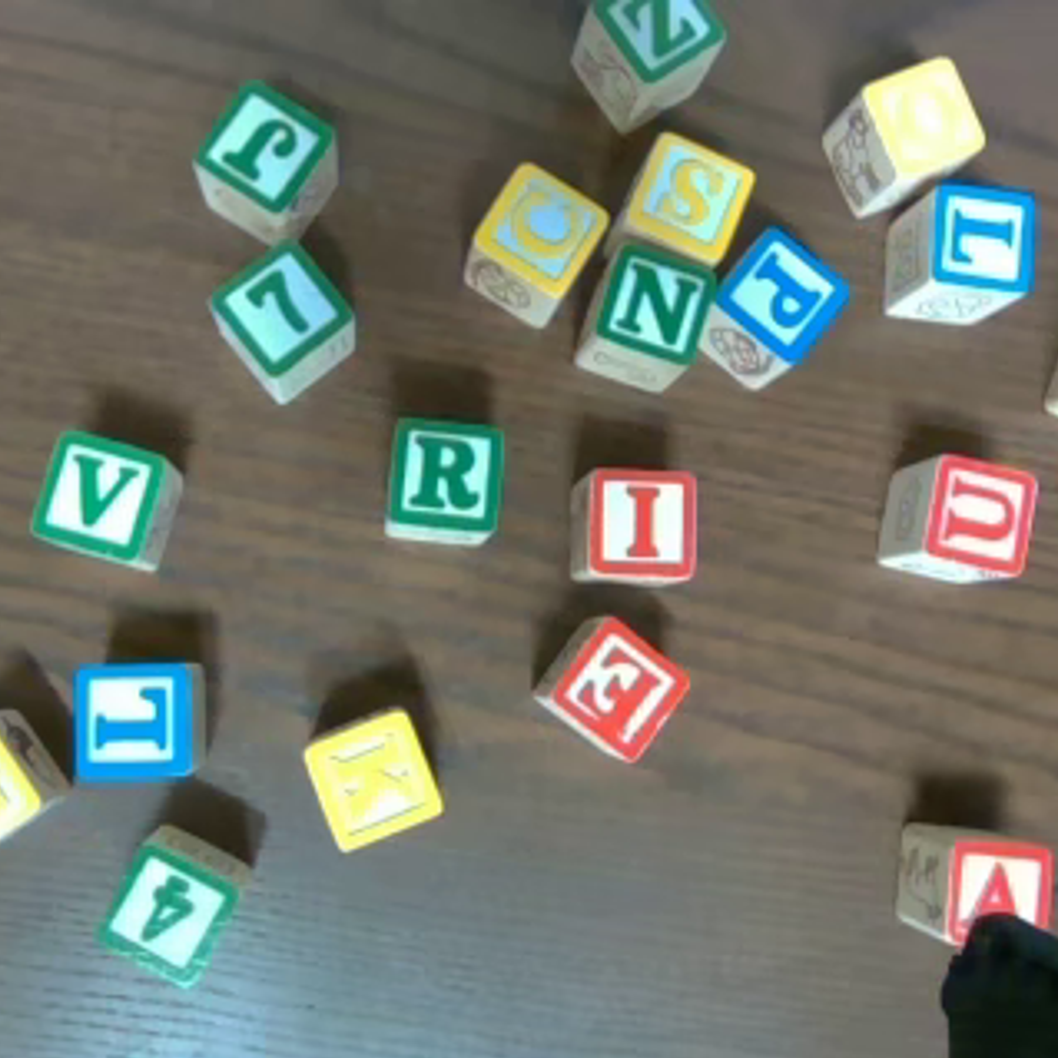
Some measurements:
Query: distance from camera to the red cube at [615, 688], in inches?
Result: 12 inches
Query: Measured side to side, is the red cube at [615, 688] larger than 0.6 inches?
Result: Yes
